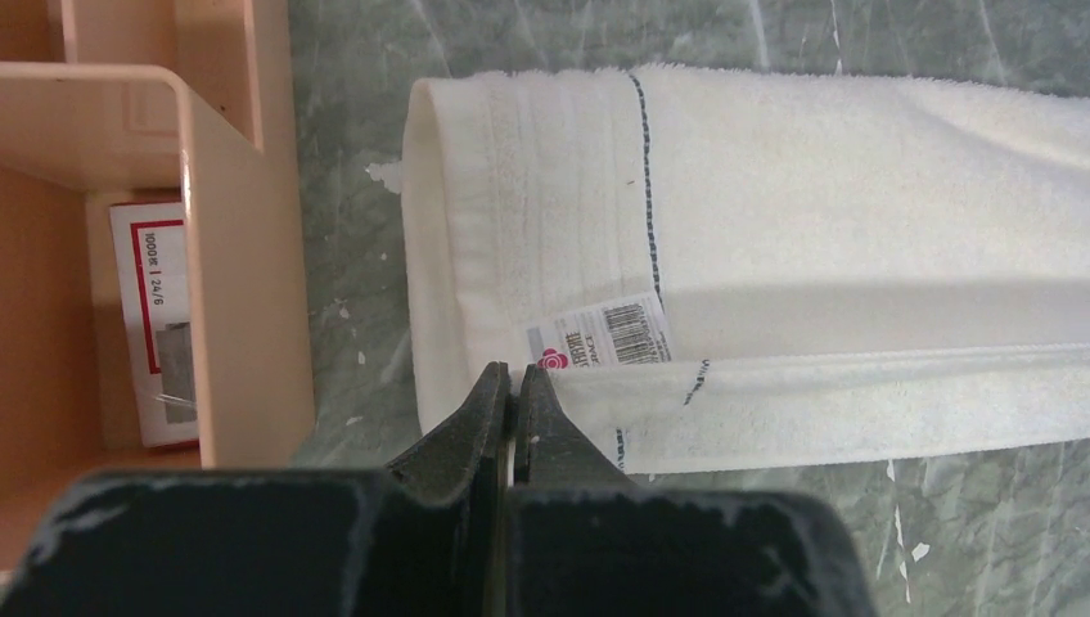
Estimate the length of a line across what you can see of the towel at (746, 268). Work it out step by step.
Physical size ≈ 14.2 cm
Endpoints: (746, 72), (746, 465)
Apparent size = 465 - 72 = 393 px
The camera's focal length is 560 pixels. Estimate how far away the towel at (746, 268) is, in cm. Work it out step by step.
Distance = focal length · physical size / apparent size = 560 · 14.2 / 393 = 20.2 cm
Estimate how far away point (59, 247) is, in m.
0.15
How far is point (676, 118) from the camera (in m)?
0.19
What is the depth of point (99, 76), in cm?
9.3
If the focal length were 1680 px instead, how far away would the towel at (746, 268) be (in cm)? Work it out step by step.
Distance = focal length · physical size / apparent size = 1680 · 14.2 / 393 = 60.7 cm
